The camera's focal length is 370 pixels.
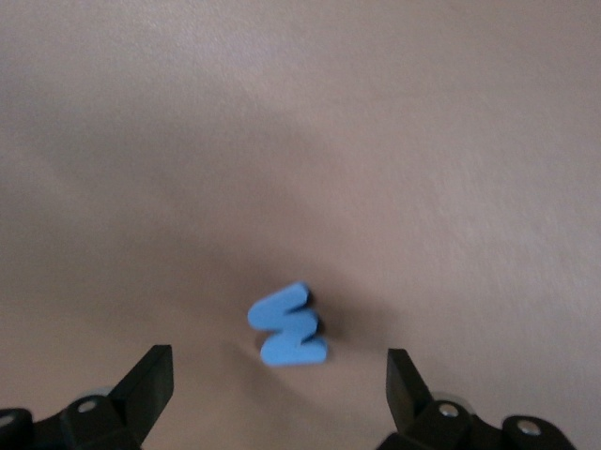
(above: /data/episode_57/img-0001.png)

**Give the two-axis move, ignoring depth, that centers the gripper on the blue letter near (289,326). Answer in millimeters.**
3 mm to the right / 15 mm up.

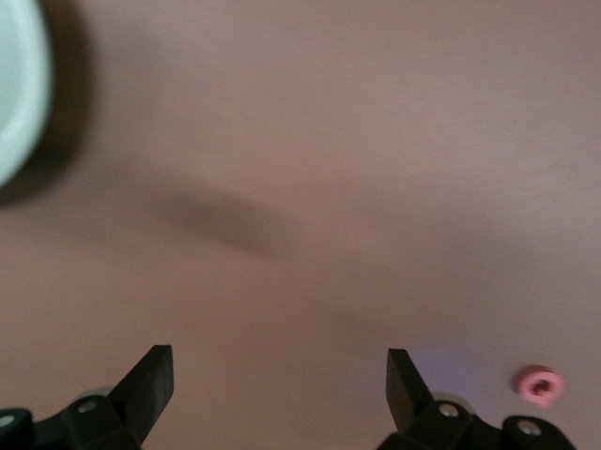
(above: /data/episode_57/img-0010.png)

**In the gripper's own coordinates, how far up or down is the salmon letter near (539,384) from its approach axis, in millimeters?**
83 mm down.

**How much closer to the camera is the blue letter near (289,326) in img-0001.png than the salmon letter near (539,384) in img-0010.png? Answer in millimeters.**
134 mm.

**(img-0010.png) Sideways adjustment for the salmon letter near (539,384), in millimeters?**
211 mm to the right.

